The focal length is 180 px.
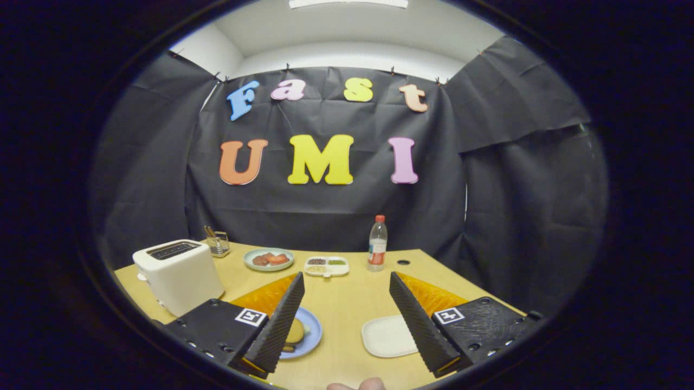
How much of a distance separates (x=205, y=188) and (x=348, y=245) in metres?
0.976

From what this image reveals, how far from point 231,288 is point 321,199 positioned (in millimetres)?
674

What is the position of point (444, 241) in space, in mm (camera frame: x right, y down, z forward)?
(572, 310, 938)

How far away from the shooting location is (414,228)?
38.36 inches

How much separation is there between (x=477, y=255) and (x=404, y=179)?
697mm

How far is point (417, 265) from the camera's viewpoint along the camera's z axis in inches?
23.88

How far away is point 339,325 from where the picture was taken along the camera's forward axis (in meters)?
0.275

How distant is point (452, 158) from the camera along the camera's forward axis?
932mm

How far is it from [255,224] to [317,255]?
16.60 inches

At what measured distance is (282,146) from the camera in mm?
906

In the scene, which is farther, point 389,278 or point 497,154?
point 497,154

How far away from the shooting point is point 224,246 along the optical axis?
1.922 feet

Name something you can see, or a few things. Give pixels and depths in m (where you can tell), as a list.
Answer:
- pale green plate (268, 259): 0.588 m
- white tray (386, 336)
- red cap (380, 218): 0.588 m
- white toaster (176, 273)
- wooden table (347, 303): 0.370 m
- blue plate (312, 330)

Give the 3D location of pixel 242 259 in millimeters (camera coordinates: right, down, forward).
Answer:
(-470, 301, 597)

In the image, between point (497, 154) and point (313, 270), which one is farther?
point (497, 154)

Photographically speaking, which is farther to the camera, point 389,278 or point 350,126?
point 350,126

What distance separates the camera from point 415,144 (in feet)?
3.110

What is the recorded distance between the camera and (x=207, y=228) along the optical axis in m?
0.493
